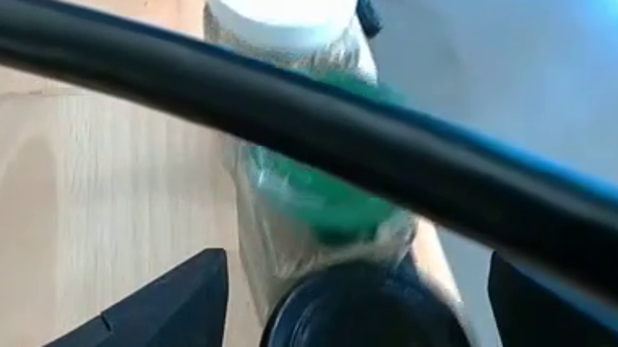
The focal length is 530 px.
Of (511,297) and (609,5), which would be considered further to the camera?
(609,5)

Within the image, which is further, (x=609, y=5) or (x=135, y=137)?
(x=609, y=5)

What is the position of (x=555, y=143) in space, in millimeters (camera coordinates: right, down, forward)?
(627, -76, 1330)

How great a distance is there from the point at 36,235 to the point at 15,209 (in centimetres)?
1.5

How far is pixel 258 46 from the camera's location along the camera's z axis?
14.3 cm

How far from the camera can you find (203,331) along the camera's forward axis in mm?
88

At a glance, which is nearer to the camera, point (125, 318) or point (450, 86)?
point (125, 318)

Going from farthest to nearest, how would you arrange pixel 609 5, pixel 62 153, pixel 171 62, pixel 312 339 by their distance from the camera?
pixel 609 5, pixel 62 153, pixel 312 339, pixel 171 62

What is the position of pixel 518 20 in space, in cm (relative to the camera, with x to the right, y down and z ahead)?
(60.7, -44.4, 152.3)

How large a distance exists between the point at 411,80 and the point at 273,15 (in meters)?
1.309

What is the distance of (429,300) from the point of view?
97 millimetres

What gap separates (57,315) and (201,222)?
62 mm

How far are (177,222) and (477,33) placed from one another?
1.444 meters

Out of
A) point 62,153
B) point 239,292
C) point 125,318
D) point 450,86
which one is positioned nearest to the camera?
point 125,318

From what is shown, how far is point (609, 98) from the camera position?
1.412 m

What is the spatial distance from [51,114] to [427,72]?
1.282m

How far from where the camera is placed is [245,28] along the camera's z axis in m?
0.140

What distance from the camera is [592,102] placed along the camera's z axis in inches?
55.08

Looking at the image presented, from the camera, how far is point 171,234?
0.680ft

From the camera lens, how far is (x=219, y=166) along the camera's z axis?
8.82 inches

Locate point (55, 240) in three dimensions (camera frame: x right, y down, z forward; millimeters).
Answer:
(-98, 26, 202)

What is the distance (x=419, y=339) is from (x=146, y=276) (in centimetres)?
13.3

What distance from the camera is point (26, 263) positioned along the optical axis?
19.7 centimetres
